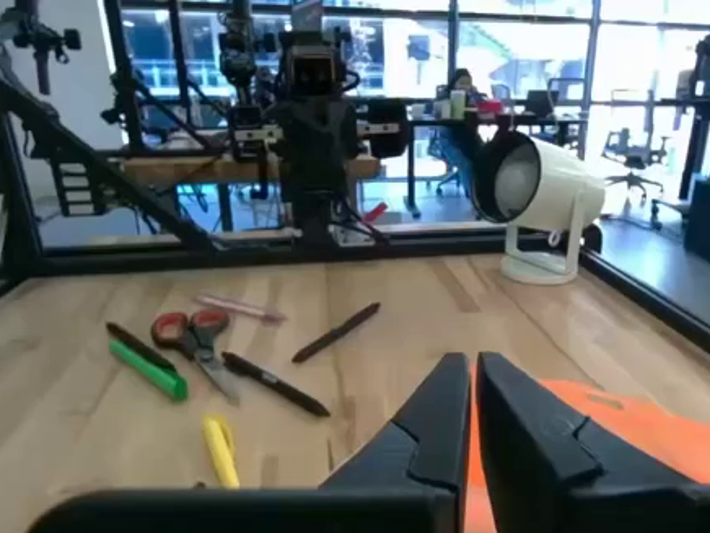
If you stood beside the camera facing the same way as the lens, which side is the green marker seen at [162, 377] on, left or right?
1. left
2. right
=> 1
If this photo were printed as a transparency, would the green marker seen at [162, 377] appear on the right or left when viewed face-up?
1. right
2. left
=> 2
If air were blown at the yellow pen seen at [215, 426] from the outside inward toward the photo's middle, which way would the yellow pen seen at [215, 426] be pushed, right or left?
1. right
2. left
=> 1
Suppose you trimmed away the left half of the picture. Would most of the yellow pen seen at [215, 426] remain?
1. no
2. yes
=> 1
